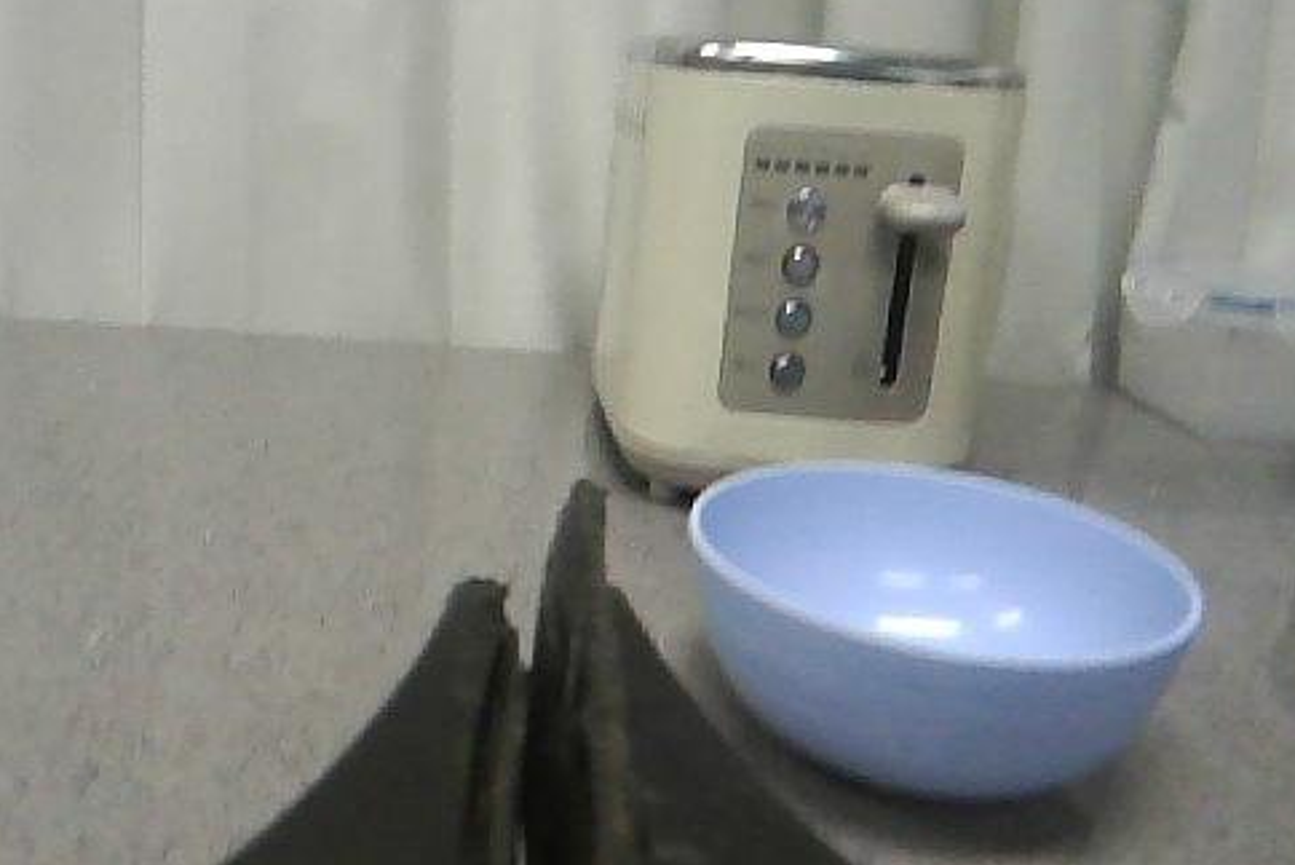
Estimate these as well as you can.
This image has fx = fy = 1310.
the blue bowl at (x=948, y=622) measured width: 11cm
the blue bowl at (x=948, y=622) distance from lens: 41cm
